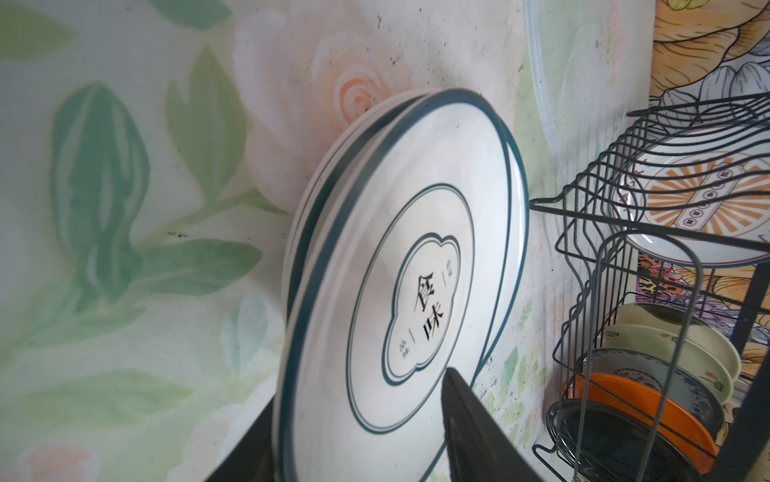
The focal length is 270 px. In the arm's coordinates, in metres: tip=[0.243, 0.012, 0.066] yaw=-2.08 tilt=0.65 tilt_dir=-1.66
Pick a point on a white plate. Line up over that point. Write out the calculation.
White plate: pixel (413, 223)
Spot straight below the gripper: (349, 361)
Gap right in the image ≈ 0.038 m
Gap up in the image ≈ 0.047 m
Image right, in the arm's axes = (cos(yaw), sin(yaw)) = (cos(-2.08), sin(-2.08)) = (-0.487, -0.873)
Image up, in the arm's axes = (-sin(yaw), cos(yaw)) = (0.873, -0.487)
Move = gap right * image right + gap up * image up = 0.038 * (-0.487, -0.873) + 0.047 * (0.873, -0.487) = (0.023, -0.056) m
New position = tip + move = (0.243, 0.012) + (0.023, -0.056) = (0.266, -0.044) m
Length of the move = sqrt(0.023^2 + (-0.056)^2) = 0.061 m
Lined up to begin with (within 0.02 m)? 0.061 >= 0.02, so no
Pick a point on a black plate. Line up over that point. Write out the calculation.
Black plate: pixel (616, 434)
Spot straight below the gripper: (349, 361)
Gap right in the image ≈ 0.351 m
Gap up in the image ≈ -0.225 m
Image right, in the arm's axes = (cos(yaw), sin(yaw)) = (cos(-2.08), sin(-2.08)) = (-0.487, -0.873)
Image up, in the arm's axes = (-sin(yaw), cos(yaw)) = (0.873, -0.487)
Move = gap right * image right + gap up * image up = 0.351 * (-0.487, -0.873) + (-0.225) * (0.873, -0.487) = (-0.367, -0.197) m
New position = tip + move = (0.243, 0.012) + (-0.367, -0.197) = (-0.124, -0.185) m
Length of the move = sqrt((-0.367)^2 + (-0.197)^2) = 0.417 m
Lined up to begin with (within 0.02 m)? 0.417 >= 0.02, so no
